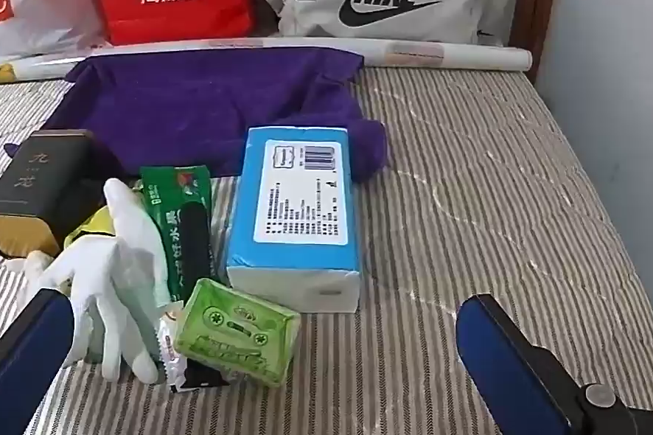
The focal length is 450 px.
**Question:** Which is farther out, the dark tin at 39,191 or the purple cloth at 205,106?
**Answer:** The farther one is the purple cloth.

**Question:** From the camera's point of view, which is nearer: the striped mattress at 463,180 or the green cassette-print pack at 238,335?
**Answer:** Pretty sure it's the green cassette-print pack.

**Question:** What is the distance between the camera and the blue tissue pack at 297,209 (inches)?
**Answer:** About 12.8 inches from the camera.

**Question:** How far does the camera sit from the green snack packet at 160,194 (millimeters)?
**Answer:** That's 328 millimeters.

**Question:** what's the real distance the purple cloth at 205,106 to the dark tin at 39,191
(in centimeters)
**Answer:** I get 23.6 centimeters.

